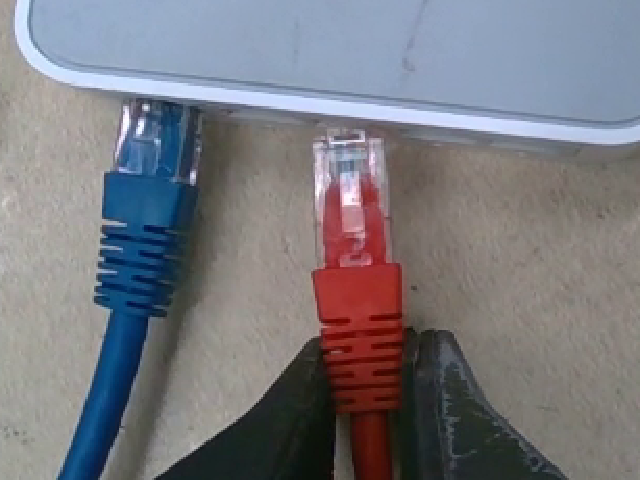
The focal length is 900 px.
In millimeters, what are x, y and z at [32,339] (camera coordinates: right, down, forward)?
(-49, 17, 164)

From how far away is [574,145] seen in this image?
13.2cm

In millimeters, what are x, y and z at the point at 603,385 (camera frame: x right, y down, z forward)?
(48, 24, 147)

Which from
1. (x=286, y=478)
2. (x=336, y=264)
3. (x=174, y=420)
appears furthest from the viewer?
(x=174, y=420)

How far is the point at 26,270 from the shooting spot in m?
0.164

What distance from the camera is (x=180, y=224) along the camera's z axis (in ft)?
0.482

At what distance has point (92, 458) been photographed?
0.497 ft

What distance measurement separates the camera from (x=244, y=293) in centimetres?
15.8

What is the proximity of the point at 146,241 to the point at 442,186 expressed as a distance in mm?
50

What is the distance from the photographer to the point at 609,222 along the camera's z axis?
148 millimetres

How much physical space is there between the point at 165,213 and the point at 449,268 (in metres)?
0.048

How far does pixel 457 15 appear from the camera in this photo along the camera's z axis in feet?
0.433

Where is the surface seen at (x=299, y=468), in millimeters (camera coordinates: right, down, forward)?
(-2, 24, 98)

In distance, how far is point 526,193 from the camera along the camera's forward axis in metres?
0.151

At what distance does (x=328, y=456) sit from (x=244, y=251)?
0.045 metres

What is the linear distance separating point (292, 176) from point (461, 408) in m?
0.060

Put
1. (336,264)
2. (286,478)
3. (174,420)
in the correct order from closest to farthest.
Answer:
(286,478)
(336,264)
(174,420)

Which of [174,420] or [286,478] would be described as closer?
[286,478]

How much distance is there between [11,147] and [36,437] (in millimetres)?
51

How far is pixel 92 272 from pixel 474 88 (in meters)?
0.075

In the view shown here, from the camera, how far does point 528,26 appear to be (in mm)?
130

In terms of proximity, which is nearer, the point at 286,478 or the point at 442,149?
the point at 286,478
